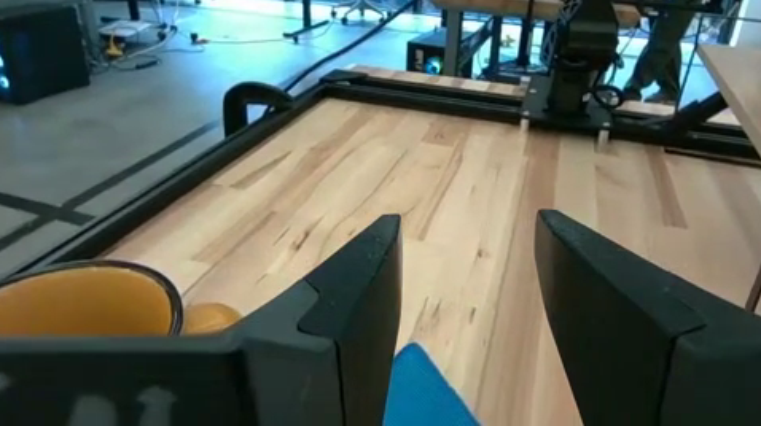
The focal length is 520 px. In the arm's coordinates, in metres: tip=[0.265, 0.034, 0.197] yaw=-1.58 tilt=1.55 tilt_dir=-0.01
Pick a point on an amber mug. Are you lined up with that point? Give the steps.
Amber mug: pixel (86, 298)
Going straight down, the gripper lands: below the picture
Gap right in the picture ≈ -0.175 m
Gap up in the picture ≈ 0.126 m
Picture right, in the arm's axes = (cos(yaw), sin(yaw)) = (cos(-1.58), sin(-1.58)) = (-0.009, -1.000)
Picture up, in the arm's axes = (-sin(yaw), cos(yaw)) = (1.000, -0.009)
Move = gap right * picture right + gap up * picture up = -0.175 * (-0.009, -1.000) + 0.126 * (1.000, -0.009) = (0.128, 0.174) m
Target = tip + move = (0.265, 0.034) + (0.128, 0.174) = (0.393, 0.208) m
Length of the move = sqrt(0.128^2 + 0.174^2) = 0.216 m
Lined up (within 0.02 m)? 0.216 >= 0.02, so no
